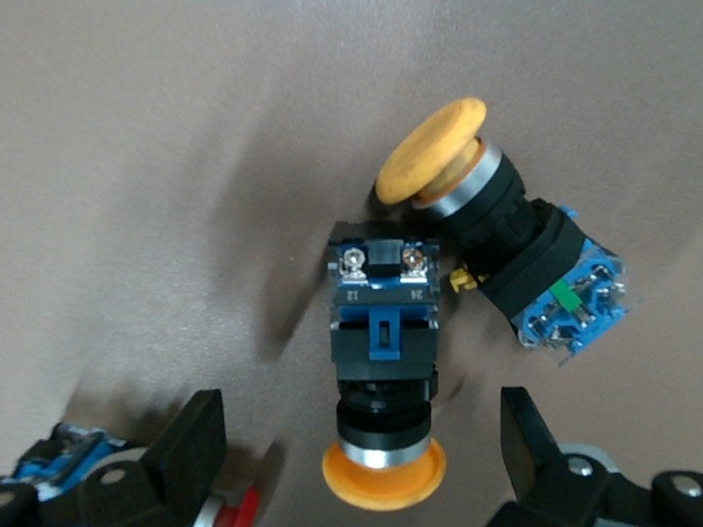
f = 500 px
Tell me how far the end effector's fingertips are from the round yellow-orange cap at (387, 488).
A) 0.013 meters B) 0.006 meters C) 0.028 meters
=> C
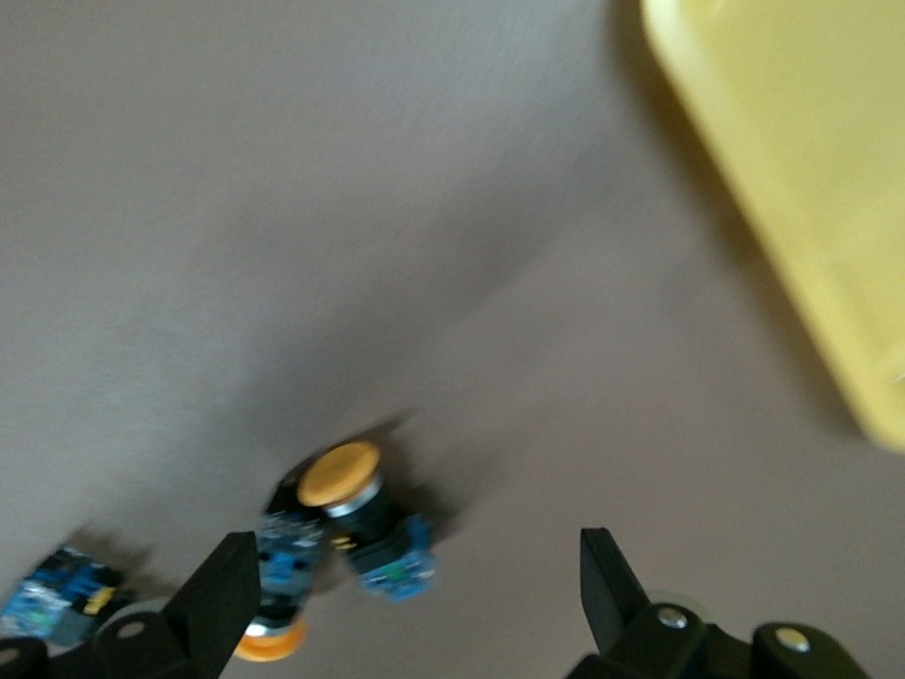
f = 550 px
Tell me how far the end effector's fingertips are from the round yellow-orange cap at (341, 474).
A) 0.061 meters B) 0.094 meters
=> B
